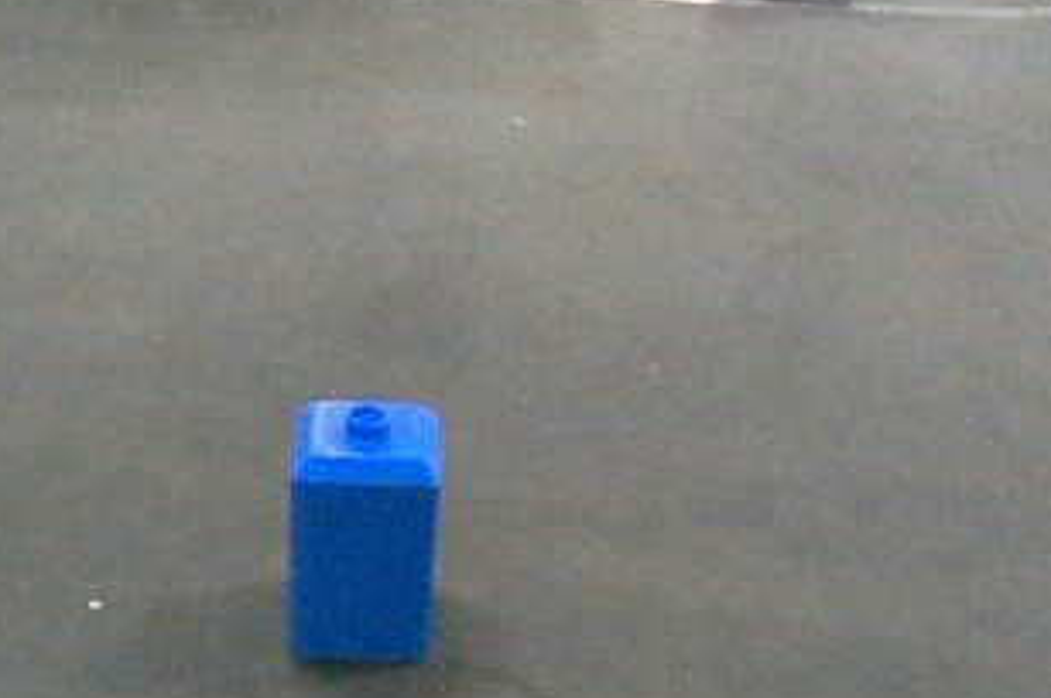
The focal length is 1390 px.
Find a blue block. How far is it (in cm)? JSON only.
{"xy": [371, 535], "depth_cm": 42.4}
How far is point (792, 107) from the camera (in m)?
1.09
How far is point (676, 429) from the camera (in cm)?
60.5
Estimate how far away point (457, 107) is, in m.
1.05
